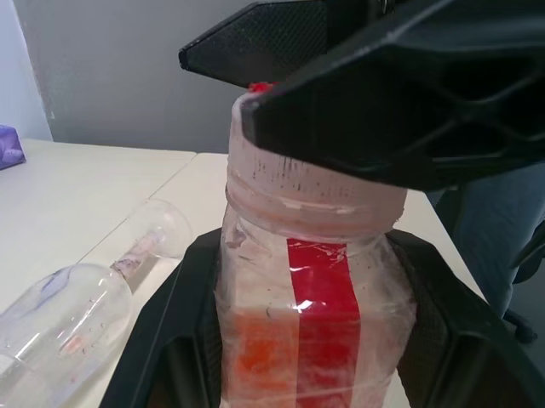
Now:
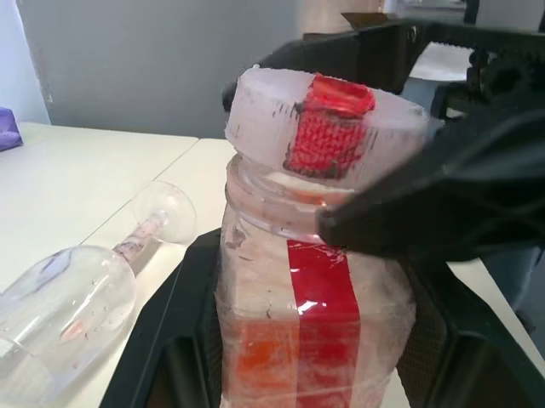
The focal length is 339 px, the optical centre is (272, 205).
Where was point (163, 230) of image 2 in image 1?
[159, 246]
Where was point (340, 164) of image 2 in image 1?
moved
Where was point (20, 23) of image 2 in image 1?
[24, 44]
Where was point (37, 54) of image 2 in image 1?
[40, 73]
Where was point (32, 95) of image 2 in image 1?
[35, 113]
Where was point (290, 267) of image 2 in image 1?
moved
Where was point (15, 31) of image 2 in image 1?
[19, 52]
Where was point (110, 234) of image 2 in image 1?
[108, 250]
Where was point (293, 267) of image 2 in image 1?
moved
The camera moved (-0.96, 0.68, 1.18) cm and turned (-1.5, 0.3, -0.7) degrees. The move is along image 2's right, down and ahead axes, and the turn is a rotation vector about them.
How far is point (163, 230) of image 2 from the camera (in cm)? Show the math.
Same point in image 1: (159, 246)
Lens distortion: small
Corrected for the turn = (159, 246) rotated by (1.5, -0.3, 0.7) degrees = (157, 236)
Disparity in x = 157 - 163 = -6 px, too small to triangulate
Estimated depth ≈ 34.5 cm
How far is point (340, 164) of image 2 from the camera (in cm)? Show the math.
Same point in image 1: it moved, so can't triangulate
Estimated depth ≈ 5.7 cm
